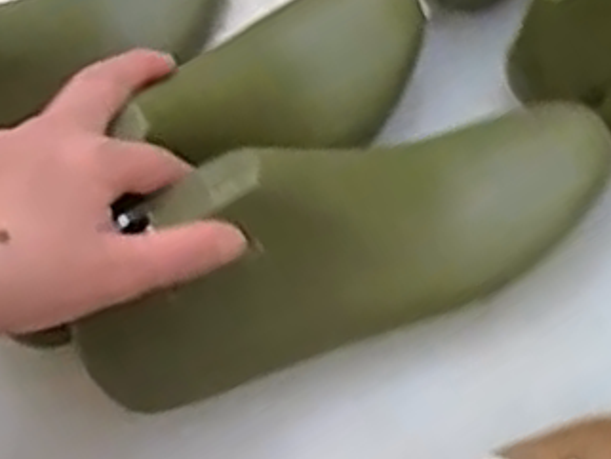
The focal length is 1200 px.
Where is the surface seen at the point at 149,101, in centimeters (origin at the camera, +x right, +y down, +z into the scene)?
(-6.2, -5.2, 49.5)

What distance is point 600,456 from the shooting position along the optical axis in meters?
0.441

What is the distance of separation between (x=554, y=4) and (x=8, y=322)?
0.269 meters

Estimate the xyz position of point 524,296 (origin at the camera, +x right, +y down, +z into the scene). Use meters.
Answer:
(0.094, 0.029, 0.511)

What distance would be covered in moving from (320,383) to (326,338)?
0.021 meters

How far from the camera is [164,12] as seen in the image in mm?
613

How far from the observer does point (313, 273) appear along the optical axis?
0.486 meters

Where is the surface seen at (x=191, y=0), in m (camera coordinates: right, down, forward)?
(-0.057, -0.116, 0.618)

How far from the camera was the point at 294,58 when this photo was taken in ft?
1.815

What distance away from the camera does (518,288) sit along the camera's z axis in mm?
510

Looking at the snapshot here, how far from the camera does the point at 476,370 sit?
0.504 meters

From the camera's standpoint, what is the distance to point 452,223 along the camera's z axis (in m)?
0.499

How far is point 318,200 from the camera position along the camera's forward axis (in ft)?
1.572

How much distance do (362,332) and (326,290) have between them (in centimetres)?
2.7

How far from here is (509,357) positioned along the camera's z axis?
0.505 meters
